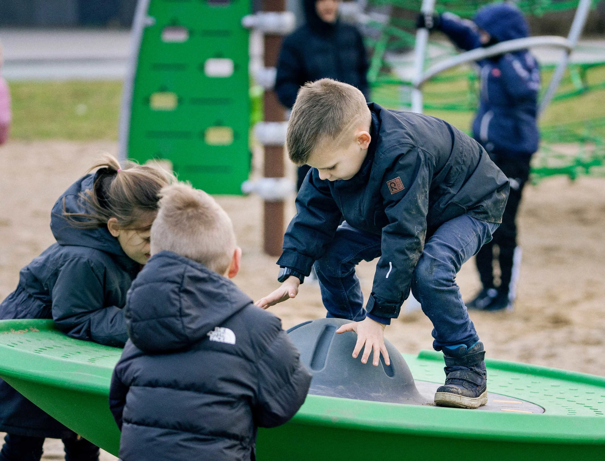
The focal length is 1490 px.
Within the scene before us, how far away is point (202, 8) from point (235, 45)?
0.36m

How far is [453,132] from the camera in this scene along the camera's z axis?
4582 millimetres

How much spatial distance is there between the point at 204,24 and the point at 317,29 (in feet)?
5.73

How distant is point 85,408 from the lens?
13.3 ft

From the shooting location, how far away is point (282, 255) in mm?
4730

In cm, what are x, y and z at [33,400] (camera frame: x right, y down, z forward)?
(-76, 48, 423)

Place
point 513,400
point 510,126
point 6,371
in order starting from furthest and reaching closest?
point 510,126, point 513,400, point 6,371

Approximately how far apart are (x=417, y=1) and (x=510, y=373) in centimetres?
1266

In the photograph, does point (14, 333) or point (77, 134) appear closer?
point (14, 333)

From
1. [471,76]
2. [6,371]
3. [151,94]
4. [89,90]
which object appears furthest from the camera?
[89,90]

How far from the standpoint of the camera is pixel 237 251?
3596 mm

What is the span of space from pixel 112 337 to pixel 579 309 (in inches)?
211

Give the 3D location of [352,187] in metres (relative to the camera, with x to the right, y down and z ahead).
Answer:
(0.15, -0.13, 4.38)

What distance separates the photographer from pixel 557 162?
18047mm

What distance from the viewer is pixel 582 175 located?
61.5 feet

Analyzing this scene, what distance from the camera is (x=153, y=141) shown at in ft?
37.5

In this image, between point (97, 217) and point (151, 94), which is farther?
point (151, 94)

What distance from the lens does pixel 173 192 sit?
3527 mm

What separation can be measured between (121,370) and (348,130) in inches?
41.4

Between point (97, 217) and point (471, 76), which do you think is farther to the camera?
point (471, 76)

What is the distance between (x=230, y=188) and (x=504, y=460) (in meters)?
7.83

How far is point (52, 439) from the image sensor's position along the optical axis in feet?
21.4

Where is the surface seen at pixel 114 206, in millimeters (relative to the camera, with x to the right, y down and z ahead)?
(-580, -73, 4594)
